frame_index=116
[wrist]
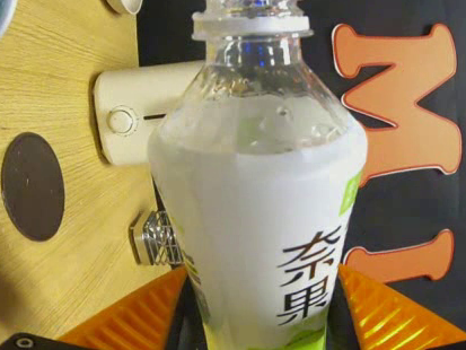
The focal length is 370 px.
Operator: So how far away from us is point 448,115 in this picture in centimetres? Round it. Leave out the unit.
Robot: 70
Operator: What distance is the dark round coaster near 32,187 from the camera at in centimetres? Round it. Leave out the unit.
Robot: 27
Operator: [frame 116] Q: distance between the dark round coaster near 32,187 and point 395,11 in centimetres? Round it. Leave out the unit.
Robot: 75
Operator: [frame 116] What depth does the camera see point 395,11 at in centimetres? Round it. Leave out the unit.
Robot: 65
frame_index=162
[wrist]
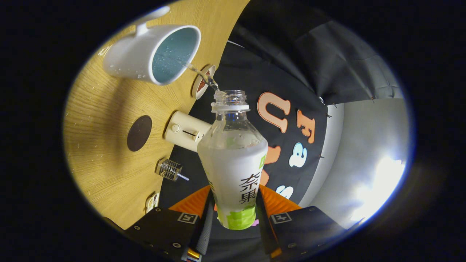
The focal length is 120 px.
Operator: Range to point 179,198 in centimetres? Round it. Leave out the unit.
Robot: 58
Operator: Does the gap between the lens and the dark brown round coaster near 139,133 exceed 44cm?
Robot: No
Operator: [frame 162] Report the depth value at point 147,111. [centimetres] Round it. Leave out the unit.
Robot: 22
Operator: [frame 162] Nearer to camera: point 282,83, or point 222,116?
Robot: point 222,116
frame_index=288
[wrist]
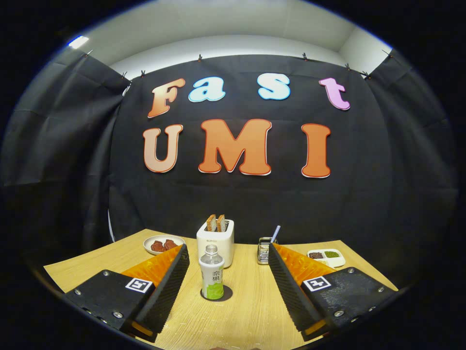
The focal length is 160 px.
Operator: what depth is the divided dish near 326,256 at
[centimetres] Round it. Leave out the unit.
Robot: 46
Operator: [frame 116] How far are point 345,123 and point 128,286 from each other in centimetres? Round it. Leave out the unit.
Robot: 42
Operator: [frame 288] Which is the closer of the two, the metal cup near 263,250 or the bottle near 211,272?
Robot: bottle
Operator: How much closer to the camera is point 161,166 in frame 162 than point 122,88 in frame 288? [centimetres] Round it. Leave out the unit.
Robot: 61
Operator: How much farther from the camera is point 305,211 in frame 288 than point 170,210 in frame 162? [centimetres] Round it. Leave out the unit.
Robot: 60
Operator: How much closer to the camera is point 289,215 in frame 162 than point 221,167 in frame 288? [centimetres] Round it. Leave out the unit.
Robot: 68
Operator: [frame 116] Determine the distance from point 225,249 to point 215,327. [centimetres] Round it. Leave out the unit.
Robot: 5
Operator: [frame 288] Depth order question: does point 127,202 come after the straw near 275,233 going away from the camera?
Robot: Yes
